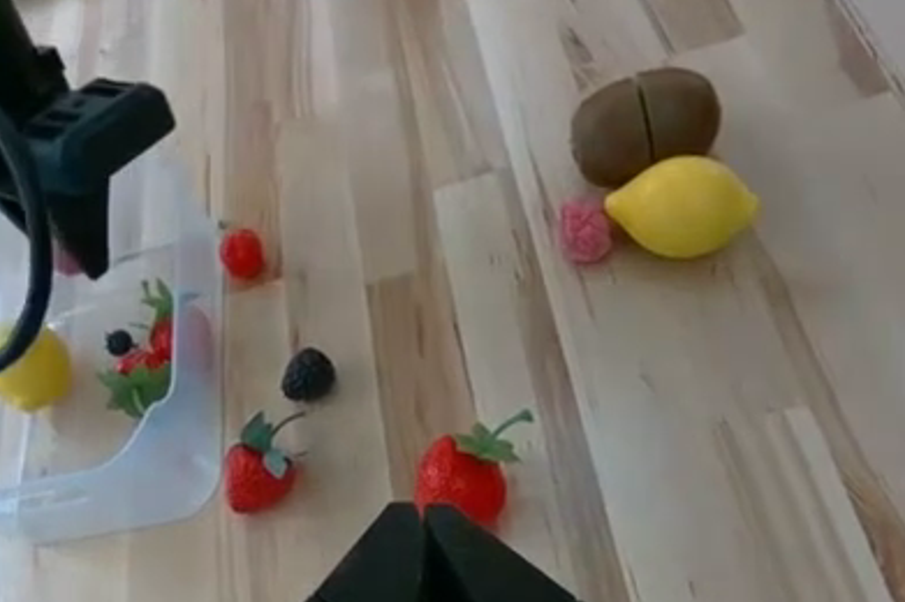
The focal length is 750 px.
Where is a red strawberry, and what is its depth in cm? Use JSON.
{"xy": [260, 471], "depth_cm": 33.5}
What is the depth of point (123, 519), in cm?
35.4
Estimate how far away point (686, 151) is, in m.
0.331
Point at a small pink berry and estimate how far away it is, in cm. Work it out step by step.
Location: (584, 228)
Opposite edges: (587, 197), (587, 265)
Span in the image = 265 − 197 = 68 px
True span ≈ 3.1 cm
Depth = focal length × true span / span in the image = 750 × 3.1 / 68 = 34.2 cm
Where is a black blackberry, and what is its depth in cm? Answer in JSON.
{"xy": [308, 373], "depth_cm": 34.9}
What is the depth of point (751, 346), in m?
0.308
